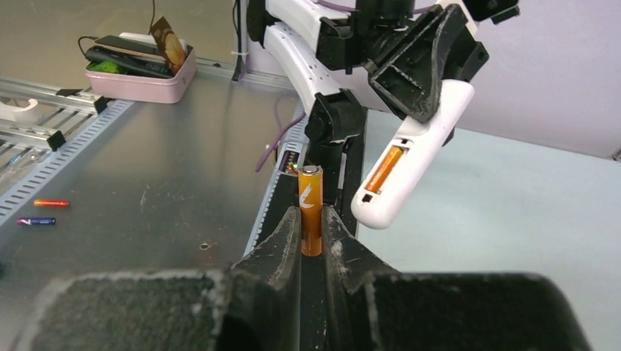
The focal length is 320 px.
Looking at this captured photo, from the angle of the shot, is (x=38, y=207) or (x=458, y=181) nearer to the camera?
(x=38, y=207)

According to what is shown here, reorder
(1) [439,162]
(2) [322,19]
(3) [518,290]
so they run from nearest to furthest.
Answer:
1. (3) [518,290]
2. (2) [322,19]
3. (1) [439,162]

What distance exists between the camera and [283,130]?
2.177ft

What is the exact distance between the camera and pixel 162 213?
488 millimetres

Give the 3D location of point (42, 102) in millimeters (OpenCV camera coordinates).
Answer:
(-528, -144, 631)

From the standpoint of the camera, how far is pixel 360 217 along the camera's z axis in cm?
25.2

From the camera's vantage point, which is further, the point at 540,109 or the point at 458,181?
the point at 540,109

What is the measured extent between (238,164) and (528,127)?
76.1 centimetres

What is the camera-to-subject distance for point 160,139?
608mm

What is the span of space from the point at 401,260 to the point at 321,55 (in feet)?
1.063

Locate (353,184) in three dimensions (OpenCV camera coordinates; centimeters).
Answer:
(8.0, 1.7, 59.3)

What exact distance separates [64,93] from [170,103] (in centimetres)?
19.6

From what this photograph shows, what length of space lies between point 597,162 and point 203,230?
890mm

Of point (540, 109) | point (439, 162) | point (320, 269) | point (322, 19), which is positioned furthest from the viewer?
point (540, 109)

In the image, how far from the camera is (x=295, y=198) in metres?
0.545

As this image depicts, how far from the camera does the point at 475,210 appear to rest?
580 mm

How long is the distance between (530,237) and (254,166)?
0.502 m

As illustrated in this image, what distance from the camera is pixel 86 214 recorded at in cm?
46.8

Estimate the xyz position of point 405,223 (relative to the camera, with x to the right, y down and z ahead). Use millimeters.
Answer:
(159, 82, 538)

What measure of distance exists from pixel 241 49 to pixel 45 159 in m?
0.473

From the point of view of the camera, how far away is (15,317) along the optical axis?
36.1cm

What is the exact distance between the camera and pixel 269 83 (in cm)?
81.1

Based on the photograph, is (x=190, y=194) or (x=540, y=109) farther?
(x=540, y=109)
